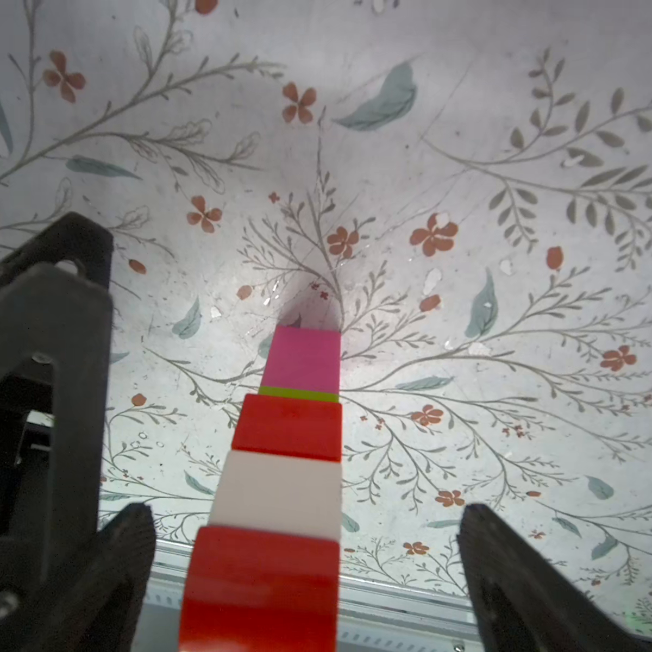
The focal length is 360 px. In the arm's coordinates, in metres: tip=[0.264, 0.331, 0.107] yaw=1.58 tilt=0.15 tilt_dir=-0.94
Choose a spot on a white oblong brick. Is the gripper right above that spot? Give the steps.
White oblong brick: pixel (278, 492)
Where the gripper would land: (323, 391)
Offset right in the image ≈ -0.008 m
Offset up in the image ≈ 0.009 m (measured parallel to the ground, though from here the point appears below the landing spot)
Image right, in the arm's axes = (cos(yaw), sin(yaw)) = (cos(1.58), sin(1.58)) = (-0.009, 1.000)
Image up, in the arm's axes = (-sin(yaw), cos(yaw)) = (-1.000, -0.009)
Move = offset right * image right + offset up * image up = -0.008 * (-0.009, 1.000) + 0.009 * (-1.000, -0.009) = (-0.009, -0.008) m
Target = tip + move = (0.264, 0.331) + (-0.009, -0.008) = (0.255, 0.323) m
Length of the move = sqrt((-0.009)^2 + (-0.008)^2) = 0.012 m
Lined up (within 0.02 m)? 0.012 < 0.02, so yes
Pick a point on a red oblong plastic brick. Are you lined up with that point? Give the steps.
Red oblong plastic brick: pixel (260, 599)
Where the gripper would land: (323, 391)
Offset right in the image ≈ -0.008 m
Offset up in the image ≈ 0.007 m (measured parallel to the ground, though from here the point appears below the landing spot)
Image right, in the arm's axes = (cos(yaw), sin(yaw)) = (cos(1.58), sin(1.58)) = (-0.009, 1.000)
Image up, in the arm's axes = (-sin(yaw), cos(yaw)) = (-1.000, -0.009)
Move = offset right * image right + offset up * image up = -0.008 * (-0.009, 1.000) + 0.007 * (-1.000, -0.009) = (-0.007, -0.008) m
Target = tip + move = (0.264, 0.331) + (-0.007, -0.008) = (0.257, 0.323) m
Length of the move = sqrt((-0.007)^2 + (-0.008)^2) = 0.011 m
Lined up (within 0.02 m)? 0.011 < 0.02, so yes
